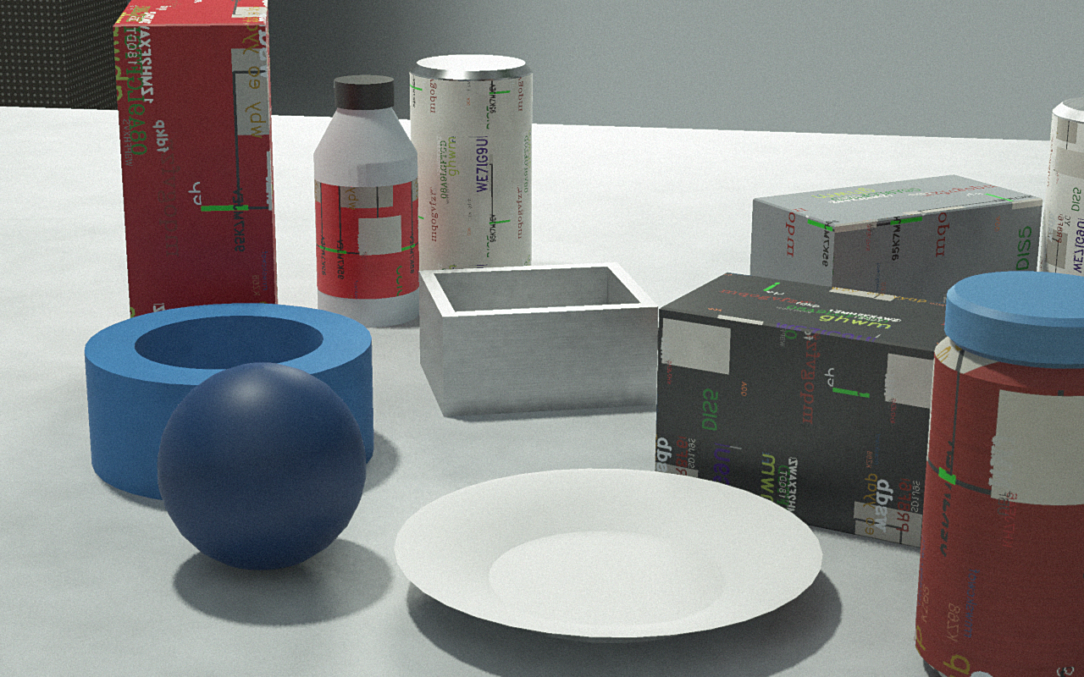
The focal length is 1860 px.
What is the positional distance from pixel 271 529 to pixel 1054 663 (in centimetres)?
25.5

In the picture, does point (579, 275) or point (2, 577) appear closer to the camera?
point (2, 577)

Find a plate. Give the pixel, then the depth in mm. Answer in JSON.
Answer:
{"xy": [608, 553], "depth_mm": 662}

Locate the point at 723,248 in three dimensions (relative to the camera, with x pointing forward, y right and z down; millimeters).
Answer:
(1115, 109, -54)

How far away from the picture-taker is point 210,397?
0.631m

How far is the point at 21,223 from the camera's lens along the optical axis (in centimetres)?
116.4

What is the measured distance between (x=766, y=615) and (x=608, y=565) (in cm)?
6.1

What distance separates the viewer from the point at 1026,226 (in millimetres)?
895

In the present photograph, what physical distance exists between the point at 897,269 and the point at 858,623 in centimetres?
28.2

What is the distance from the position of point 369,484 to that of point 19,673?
18.9 cm

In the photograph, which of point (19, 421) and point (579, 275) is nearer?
point (19, 421)

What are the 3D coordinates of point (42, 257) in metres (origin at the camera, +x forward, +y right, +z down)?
(1.082, -0.290, -0.047)

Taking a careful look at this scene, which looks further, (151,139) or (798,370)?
(151,139)

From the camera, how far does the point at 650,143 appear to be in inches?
56.58

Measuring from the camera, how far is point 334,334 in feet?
2.518

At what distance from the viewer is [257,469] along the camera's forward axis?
61.7cm

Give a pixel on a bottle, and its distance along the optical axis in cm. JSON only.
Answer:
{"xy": [367, 207], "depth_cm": 93.0}

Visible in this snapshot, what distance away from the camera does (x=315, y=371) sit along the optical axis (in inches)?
28.35

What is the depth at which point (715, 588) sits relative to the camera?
63.4 cm
